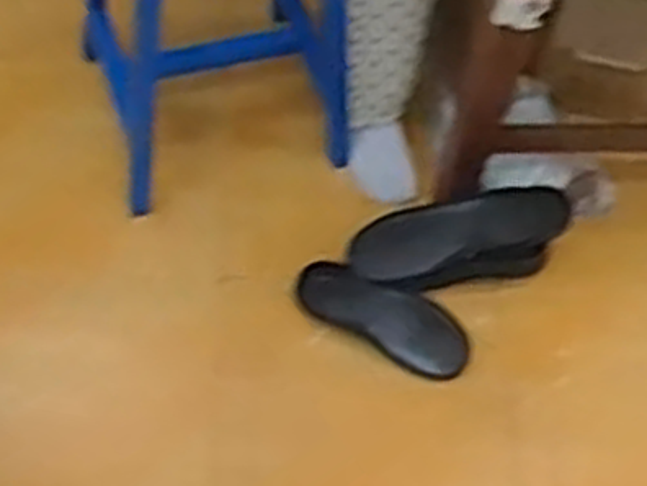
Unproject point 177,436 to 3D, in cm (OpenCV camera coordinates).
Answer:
(-18.5, 24.5, 149.3)

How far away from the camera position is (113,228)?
162.0 cm

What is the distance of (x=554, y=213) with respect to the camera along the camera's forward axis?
1.665 metres

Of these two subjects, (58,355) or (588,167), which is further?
(588,167)

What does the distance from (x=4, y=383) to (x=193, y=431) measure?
0.249 m

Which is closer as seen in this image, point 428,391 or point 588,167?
point 428,391

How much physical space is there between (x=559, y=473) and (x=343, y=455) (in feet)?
0.926

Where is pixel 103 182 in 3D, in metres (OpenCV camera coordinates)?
(-0.305, -0.083, 1.665)

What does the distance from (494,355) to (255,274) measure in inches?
13.60

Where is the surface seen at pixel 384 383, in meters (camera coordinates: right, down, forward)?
(0.081, 0.186, 1.549)

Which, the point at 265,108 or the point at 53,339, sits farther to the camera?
the point at 265,108

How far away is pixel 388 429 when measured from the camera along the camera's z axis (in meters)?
1.509

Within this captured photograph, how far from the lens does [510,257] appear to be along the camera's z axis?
5.339 feet

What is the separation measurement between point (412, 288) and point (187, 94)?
44.3cm

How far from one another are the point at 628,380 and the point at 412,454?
319 mm

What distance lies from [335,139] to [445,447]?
18.87 inches

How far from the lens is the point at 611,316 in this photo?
1620 millimetres

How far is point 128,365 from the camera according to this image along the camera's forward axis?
153.7cm

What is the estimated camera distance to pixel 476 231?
5.311ft

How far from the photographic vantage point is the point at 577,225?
5.485 feet

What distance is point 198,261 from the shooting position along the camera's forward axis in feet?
5.333
